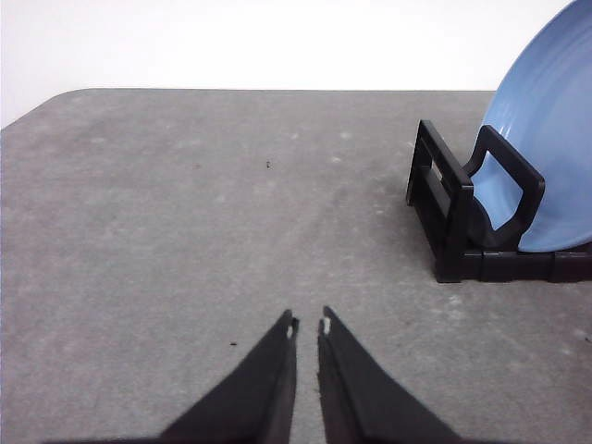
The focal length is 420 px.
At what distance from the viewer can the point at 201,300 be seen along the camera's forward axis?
11.40 inches

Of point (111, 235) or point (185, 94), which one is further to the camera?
point (185, 94)

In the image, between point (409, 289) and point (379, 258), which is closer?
point (409, 289)

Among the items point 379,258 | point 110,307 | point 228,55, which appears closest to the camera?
point 110,307

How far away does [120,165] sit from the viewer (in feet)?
1.526

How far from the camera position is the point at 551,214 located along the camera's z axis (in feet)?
1.027

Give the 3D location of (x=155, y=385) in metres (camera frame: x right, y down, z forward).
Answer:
(-0.084, 0.091, 0.233)

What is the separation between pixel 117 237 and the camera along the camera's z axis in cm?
35.1

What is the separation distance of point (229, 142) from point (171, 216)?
0.562 ft

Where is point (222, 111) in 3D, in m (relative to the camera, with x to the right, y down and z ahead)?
(-0.126, -0.162, 0.617)

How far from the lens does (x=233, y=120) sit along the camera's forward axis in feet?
1.927

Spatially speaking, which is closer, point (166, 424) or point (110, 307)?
point (166, 424)

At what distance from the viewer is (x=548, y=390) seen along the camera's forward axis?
0.233 meters

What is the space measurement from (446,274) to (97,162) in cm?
38.7

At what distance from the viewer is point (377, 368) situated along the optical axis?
0.298ft

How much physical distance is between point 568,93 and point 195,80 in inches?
21.80

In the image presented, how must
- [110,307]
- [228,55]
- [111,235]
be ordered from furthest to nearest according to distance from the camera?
1. [228,55]
2. [111,235]
3. [110,307]

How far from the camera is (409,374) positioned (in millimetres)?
241

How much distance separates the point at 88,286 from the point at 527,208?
1.019ft

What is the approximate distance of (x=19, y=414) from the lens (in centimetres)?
21.7

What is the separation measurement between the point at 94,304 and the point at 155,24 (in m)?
0.527

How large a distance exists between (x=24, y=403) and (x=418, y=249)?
278mm

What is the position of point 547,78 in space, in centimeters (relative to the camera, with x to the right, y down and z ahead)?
(20.4, -12.3, 36.1)
